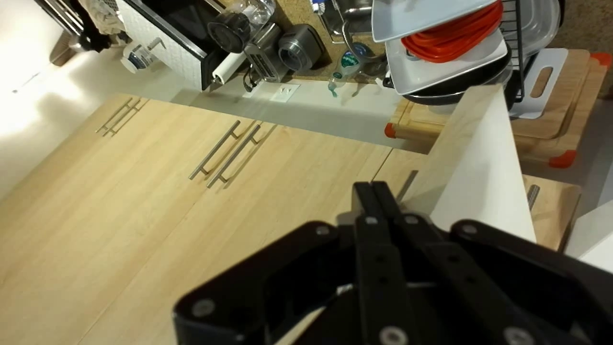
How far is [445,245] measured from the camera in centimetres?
10.5

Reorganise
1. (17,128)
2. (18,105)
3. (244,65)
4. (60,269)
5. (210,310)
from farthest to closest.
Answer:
(18,105) → (17,128) → (244,65) → (60,269) → (210,310)

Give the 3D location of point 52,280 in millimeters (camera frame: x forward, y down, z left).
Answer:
(925, 282, 673)

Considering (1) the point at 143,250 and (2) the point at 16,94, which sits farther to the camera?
(2) the point at 16,94

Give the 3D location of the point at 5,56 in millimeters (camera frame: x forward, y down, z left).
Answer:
(3771, -1250, 3257)

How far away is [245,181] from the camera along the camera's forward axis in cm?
82.5

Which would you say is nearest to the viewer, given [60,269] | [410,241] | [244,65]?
[410,241]

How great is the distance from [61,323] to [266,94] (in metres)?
1.18

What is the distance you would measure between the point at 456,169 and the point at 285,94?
1.46 meters

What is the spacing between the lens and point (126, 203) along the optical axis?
3.265 ft

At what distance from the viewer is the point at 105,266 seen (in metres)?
0.87

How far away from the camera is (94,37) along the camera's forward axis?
3.51 metres

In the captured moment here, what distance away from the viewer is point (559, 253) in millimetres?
108

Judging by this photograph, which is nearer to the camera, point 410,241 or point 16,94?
point 410,241

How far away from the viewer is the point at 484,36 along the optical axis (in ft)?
2.08

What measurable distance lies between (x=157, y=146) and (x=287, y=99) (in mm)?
621

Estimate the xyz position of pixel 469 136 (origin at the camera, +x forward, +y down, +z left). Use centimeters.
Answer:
(18.2, -1.9, -8.3)

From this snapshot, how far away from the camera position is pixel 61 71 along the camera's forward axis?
3871 mm

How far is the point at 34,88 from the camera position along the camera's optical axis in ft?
13.08

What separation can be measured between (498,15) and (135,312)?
903 mm

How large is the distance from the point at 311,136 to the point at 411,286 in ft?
2.40

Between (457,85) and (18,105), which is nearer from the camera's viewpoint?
(457,85)

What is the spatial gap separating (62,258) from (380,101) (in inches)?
43.16
